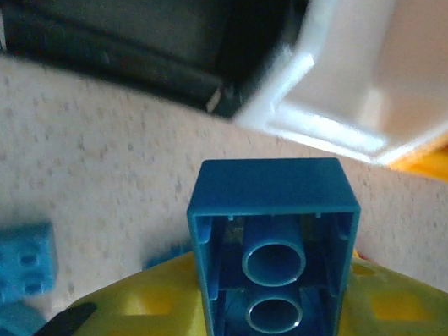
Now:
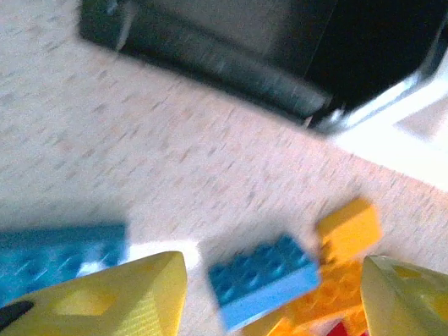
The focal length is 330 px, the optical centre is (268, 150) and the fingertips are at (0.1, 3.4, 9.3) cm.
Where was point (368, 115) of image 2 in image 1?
[257, 92]
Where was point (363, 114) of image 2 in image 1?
[250, 90]
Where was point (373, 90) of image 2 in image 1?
[251, 66]
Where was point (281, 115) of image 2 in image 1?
[187, 103]
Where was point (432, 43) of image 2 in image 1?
[287, 15]
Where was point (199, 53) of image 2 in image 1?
[82, 48]
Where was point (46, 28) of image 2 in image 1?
out of view
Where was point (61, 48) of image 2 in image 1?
out of view
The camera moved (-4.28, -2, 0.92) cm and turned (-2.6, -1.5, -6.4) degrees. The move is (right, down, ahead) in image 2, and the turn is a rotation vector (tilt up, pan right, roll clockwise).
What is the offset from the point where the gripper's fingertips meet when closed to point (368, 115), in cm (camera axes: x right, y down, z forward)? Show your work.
Same point in image 1: (257, 92)
Lens distortion: small
With the camera's turn undone = (257, 92) rotated by (2.6, 1.5, 6.4) degrees = (273, 76)
Disparity in x = 273 - 368 = -95 px
Pixels from centre = 273 - 268 = 5 px
Depth = (focal length · move right - pixels from centre · move ahead) / disparity = (330 · (-4.28) - 5 · 0.92) / (-95) = (-1412.4 - 4.6) / (-95) = -1417 / (-95) = 14.9 cm
Right of the camera = (x - centre x) · depth / focal length = (368 - 268) · 14.9 / 330 = 4.5 cm
Down from the camera = (y - centre y) · depth / focal length = (115 - 150) · 14.9 / 330 = -1.6 cm
From the fingertips = (right, down, depth) - fingertips = (4.5, -1.6, 14.9) - (0.1, 3.4, 9.3) = (4.4, -5.0, 5.6) cm
Is that point where the fingertips would close? no
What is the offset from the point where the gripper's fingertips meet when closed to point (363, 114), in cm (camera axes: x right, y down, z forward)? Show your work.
Same point in image 1: (250, 90)
Lens distortion: small
With the camera's turn undone = (250, 90) rotated by (2.6, 1.5, 6.4) degrees = (266, 73)
Disparity in x = 266 - 363 = -97 px
Pixels from centre = 266 - 268 = -2 px
Depth = (focal length · move right - pixels from centre · move ahead) / disparity = (330 · (-4.28) - (-2) · 0.92) / (-97) = (-1412.4 - (-1.84)) / (-97) = -1410.56 / (-97) = 14.5 cm
Right of the camera = (x - centre x) · depth / focal length = (363 - 268) · 14.5 / 330 = 4.2 cm
Down from the camera = (y - centre y) · depth / focal length = (114 - 150) · 14.5 / 330 = -1.6 cm
From the fingertips = (right, down, depth) - fingertips = (4.2, -1.6, 14.5) - (0.1, 3.4, 9.3) = (4.1, -5.0, 5.2) cm
Is that point where the fingertips would close? no
